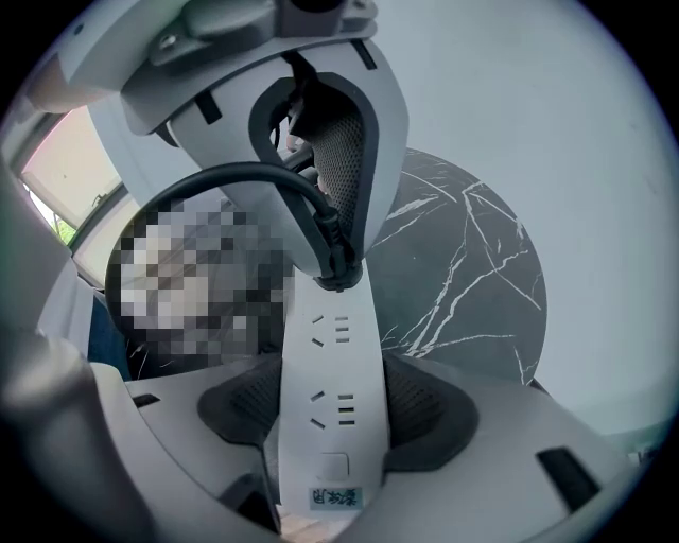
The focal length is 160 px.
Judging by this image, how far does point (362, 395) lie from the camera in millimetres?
71

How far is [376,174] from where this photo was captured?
0.07 m

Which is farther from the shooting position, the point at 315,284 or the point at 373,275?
the point at 373,275

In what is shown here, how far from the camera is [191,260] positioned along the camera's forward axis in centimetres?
18.5

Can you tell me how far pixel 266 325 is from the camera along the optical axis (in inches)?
5.21

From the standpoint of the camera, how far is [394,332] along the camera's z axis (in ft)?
0.38

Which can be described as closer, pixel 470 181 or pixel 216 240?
pixel 216 240

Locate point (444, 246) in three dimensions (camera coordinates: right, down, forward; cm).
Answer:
(12.3, -3.3, 16.5)

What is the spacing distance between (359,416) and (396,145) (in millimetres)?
135

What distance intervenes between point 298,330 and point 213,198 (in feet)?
1.32

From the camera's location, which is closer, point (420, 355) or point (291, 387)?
point (291, 387)

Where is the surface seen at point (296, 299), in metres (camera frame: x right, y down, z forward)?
(-0.028, 0.017, 0.104)

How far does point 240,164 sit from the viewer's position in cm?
4.0

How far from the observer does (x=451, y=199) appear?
225 millimetres

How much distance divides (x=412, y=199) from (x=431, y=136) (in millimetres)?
366

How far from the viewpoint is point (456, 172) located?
306 millimetres

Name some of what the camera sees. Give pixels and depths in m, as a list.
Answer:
- white power strip (332, 349): 0.087 m
- black plug (336, 270): 0.096 m

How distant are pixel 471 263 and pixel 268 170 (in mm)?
203
